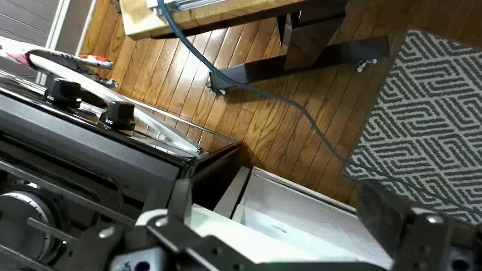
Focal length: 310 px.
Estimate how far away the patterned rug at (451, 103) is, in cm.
109.5
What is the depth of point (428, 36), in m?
1.120
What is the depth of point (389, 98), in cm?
116.2
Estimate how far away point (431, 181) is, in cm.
116.1
